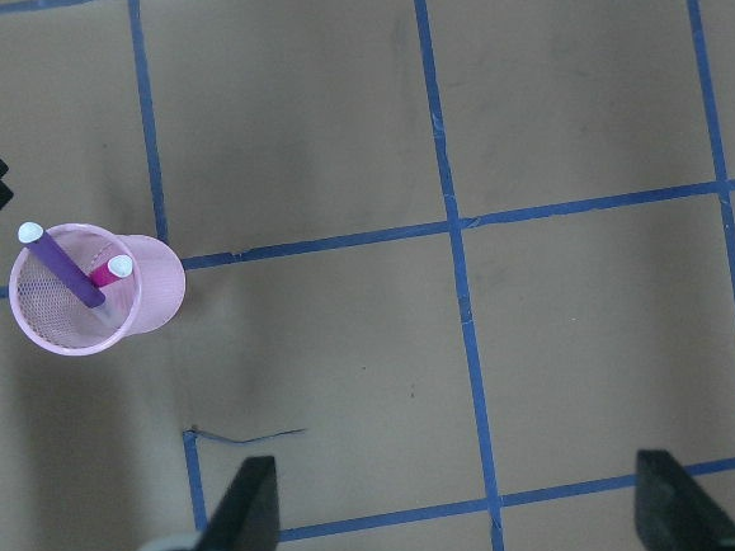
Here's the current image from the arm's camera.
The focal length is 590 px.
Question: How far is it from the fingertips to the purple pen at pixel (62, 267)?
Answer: 13.1 inches

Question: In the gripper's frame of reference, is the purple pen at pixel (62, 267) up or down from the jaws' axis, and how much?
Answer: 0.9 inches up

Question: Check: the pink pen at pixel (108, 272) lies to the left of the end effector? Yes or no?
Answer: yes

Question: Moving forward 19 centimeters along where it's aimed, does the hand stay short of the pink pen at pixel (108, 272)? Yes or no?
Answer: yes

